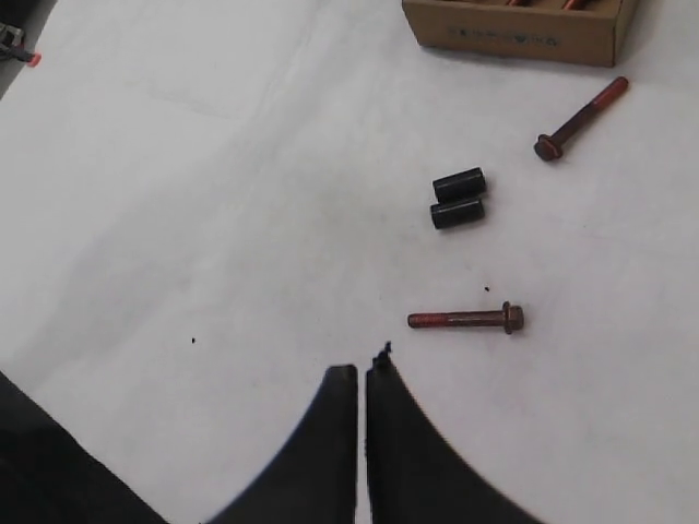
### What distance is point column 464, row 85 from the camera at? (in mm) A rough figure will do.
Roughly 422 millimetres

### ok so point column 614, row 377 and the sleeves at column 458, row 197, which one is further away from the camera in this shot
The sleeves at column 458, row 197

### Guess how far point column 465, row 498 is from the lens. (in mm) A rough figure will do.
Roughly 69 millimetres

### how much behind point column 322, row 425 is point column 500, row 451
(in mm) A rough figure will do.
Roughly 234 millimetres

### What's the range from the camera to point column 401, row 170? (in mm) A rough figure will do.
Roughly 416 millimetres

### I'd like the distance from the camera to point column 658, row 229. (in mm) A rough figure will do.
Roughly 334 millimetres

